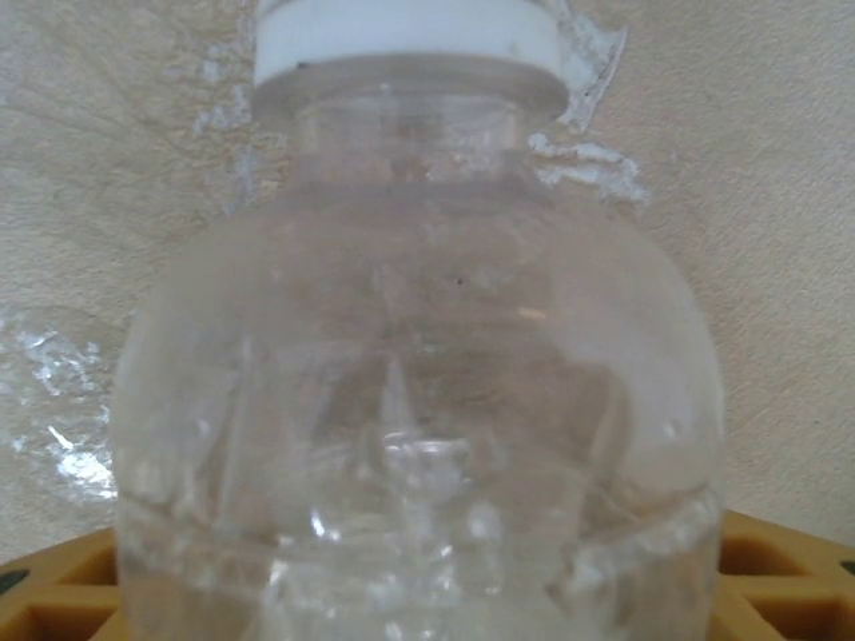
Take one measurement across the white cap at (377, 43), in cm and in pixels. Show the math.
Actual size ≈ 4.9 cm
Opposite edges: (257, 43), (560, 43)
Apparent size = 560 − 257 = 303 px
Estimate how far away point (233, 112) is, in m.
0.083
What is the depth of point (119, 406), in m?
0.085
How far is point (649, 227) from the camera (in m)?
0.095
